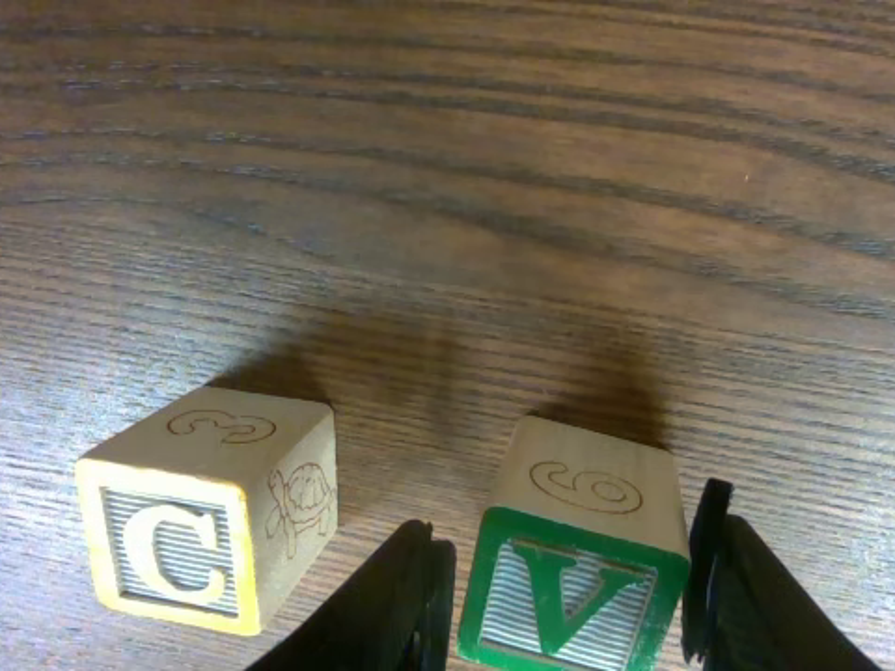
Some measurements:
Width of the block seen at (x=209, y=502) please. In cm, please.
Something like 4.3 cm.
